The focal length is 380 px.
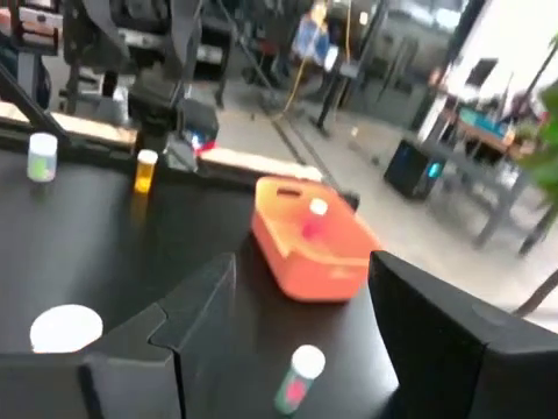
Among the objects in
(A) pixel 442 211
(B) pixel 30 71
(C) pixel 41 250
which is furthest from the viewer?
(A) pixel 442 211

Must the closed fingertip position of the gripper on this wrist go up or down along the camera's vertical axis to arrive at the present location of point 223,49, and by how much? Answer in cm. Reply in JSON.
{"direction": "up", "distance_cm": 17.8}

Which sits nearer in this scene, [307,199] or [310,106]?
[307,199]

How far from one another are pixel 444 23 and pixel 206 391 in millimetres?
5355

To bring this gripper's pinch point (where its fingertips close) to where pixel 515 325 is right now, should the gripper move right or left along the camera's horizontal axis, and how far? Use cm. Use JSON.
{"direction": "right", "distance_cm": 3.1}

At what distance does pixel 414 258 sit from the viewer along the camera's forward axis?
2.497 meters

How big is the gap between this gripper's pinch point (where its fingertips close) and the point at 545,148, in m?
0.259

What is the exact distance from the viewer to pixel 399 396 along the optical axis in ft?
1.335

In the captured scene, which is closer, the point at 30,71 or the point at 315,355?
the point at 315,355

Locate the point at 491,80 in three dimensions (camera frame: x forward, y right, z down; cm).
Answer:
(362.8, 204.5, -123.9)

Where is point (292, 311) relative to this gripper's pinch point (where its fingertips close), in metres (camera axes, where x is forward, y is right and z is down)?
(0.360, 0.007, 0.108)

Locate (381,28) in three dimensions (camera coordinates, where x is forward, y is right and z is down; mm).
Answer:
(4484, 1227, -2159)

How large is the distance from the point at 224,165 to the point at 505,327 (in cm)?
70.5

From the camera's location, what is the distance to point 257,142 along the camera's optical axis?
11.215ft

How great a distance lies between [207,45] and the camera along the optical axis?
1.206ft

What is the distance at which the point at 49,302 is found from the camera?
0.362 meters

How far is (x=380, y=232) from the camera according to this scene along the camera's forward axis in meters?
2.676

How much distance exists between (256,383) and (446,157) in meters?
3.421

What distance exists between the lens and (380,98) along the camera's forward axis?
4.836 m

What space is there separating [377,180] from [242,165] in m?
3.020

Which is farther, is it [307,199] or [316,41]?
[316,41]

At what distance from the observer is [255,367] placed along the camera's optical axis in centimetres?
38.0

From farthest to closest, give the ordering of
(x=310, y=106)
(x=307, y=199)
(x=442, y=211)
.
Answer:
(x=310, y=106) > (x=442, y=211) > (x=307, y=199)

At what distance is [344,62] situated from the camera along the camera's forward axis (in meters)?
3.994

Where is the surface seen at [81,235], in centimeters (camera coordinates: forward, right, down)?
(45.8, -24.1, 3.2)

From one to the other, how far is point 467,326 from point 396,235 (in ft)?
9.073

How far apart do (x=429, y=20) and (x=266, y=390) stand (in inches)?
201.18
